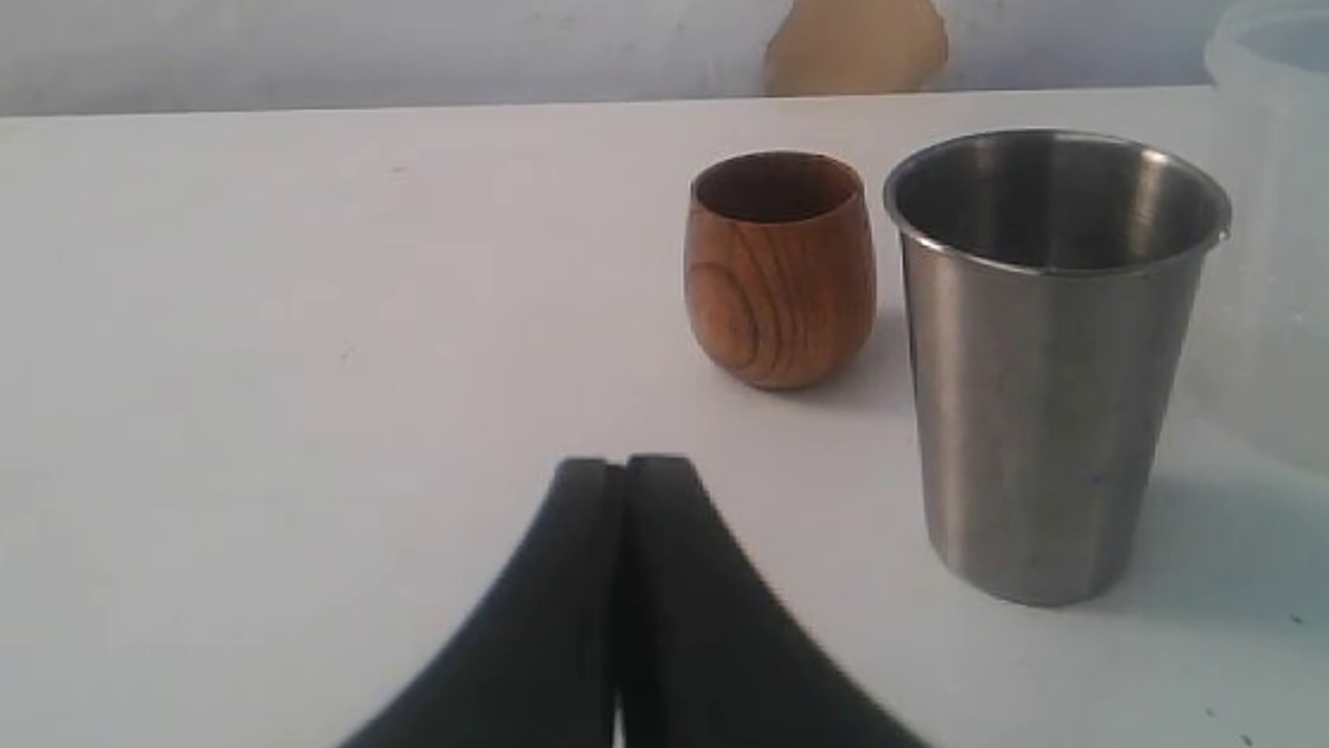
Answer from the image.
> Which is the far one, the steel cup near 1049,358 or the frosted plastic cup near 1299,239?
The frosted plastic cup.
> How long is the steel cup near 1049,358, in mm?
138 millimeters.
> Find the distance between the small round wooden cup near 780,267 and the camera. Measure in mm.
421 millimeters.
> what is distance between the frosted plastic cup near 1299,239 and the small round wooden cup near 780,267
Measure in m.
0.161 meters.
